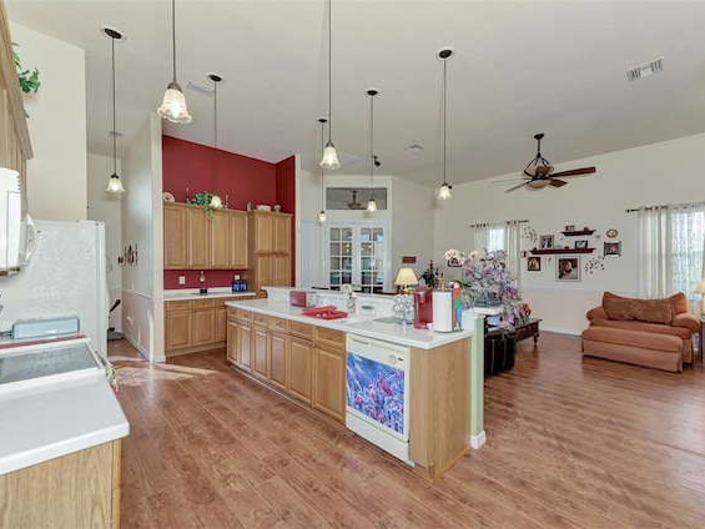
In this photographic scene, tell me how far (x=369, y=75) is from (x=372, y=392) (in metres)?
3.18

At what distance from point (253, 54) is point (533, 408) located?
442 cm

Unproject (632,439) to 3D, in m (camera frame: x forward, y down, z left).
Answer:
(2.56, 1.41, -2.25)

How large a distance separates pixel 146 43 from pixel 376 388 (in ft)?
12.1

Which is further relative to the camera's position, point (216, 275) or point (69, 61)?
point (216, 275)

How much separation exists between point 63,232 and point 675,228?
7911 mm

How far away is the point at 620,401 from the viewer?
327 centimetres

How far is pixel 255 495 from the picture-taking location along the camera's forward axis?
204 cm

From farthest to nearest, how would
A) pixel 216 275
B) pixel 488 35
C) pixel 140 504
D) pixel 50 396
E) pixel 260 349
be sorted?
pixel 216 275 > pixel 260 349 > pixel 488 35 > pixel 140 504 > pixel 50 396

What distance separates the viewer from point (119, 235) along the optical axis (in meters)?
6.37

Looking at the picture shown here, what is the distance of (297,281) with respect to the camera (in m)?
6.21

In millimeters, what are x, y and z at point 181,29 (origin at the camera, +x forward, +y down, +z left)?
(2915, -2048, 1481)

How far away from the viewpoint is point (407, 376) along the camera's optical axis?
2197mm

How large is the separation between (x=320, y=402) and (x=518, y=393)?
2.20 m

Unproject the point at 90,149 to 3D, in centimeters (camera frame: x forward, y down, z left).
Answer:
(586, -200, 452)

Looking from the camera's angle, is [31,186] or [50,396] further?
[31,186]

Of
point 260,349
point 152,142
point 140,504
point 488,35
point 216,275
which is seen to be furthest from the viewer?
point 216,275

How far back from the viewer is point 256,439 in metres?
2.67

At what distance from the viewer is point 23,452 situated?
3.00 ft

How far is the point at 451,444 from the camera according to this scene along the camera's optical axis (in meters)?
2.29

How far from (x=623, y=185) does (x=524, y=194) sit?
1.69m

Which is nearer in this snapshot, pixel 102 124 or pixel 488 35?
pixel 488 35

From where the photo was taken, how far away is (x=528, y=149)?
18.5ft
